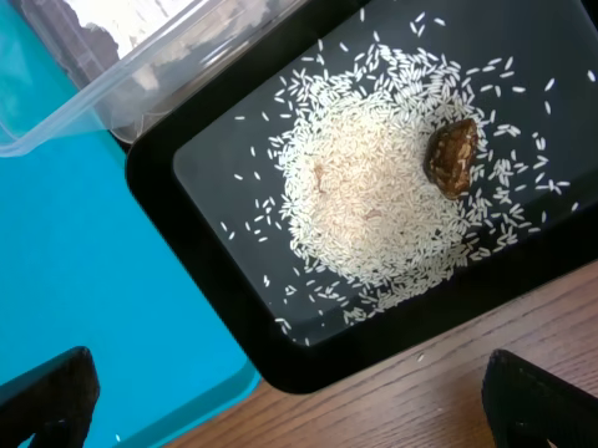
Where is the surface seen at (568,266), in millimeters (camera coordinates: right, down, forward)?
(141, 23, 214)

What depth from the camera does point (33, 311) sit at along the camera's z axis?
0.322 meters

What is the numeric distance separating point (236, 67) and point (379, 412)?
0.830 feet

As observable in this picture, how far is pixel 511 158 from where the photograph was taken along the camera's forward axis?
9.22 inches

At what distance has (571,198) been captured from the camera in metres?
0.235

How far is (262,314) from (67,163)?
6.92 inches

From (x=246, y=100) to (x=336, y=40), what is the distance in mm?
65

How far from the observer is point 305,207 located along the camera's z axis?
0.858 feet

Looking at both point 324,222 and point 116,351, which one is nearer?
point 324,222

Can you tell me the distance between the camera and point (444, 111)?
0.233 meters

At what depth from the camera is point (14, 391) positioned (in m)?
0.068

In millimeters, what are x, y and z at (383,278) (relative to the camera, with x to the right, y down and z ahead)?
(55, 35, 266)

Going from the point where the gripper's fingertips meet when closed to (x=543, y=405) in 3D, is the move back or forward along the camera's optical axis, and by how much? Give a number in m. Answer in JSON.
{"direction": "back", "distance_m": 0.020}

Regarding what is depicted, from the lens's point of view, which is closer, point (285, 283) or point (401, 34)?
point (401, 34)

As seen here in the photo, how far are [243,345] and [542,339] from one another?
0.626 ft

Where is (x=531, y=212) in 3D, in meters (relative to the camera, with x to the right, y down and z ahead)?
(0.137, -0.007, 0.240)

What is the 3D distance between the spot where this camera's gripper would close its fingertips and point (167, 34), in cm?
12.8

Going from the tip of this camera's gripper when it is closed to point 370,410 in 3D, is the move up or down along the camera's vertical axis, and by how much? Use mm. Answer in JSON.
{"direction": "down", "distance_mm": 102}

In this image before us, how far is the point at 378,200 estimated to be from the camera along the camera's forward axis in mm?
252

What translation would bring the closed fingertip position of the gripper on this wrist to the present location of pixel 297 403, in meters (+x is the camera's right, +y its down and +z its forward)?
(0.001, 0.102, 0.211)

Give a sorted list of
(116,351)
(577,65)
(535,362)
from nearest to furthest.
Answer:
(577,65) → (535,362) → (116,351)

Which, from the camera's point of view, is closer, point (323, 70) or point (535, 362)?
point (323, 70)

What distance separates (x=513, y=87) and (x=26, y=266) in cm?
36.2

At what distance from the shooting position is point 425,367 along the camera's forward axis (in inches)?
11.02

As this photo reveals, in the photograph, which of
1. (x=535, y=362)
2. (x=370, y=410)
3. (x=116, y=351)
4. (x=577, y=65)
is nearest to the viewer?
(x=577, y=65)

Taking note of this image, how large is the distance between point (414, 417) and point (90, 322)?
0.841 feet

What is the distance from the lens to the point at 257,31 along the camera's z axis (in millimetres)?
232
